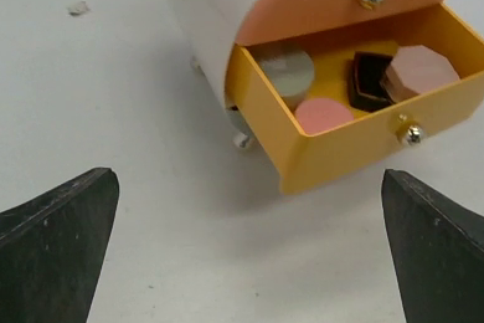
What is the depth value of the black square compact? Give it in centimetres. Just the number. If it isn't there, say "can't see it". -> 46.6
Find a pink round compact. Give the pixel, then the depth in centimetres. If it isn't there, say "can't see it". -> (x=324, y=114), 42.9 centimetres
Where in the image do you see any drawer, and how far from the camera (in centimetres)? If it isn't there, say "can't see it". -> (x=344, y=149), 38.0 centimetres
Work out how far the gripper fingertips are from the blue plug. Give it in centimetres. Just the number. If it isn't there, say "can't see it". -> can't see it
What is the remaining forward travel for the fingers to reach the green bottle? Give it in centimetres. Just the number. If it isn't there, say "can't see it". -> can't see it
